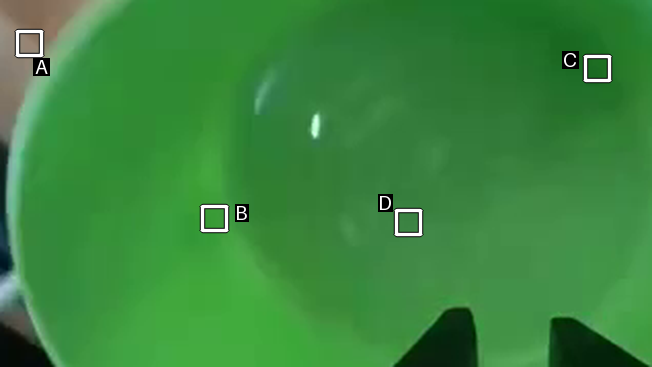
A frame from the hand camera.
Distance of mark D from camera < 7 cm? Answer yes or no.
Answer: no
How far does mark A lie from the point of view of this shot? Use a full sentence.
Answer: In camera coordinates, mark A has a depth of 16.1 cm.
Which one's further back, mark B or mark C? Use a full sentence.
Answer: Between mark B and mark C, the greater distance from the camera belongs to mark B.
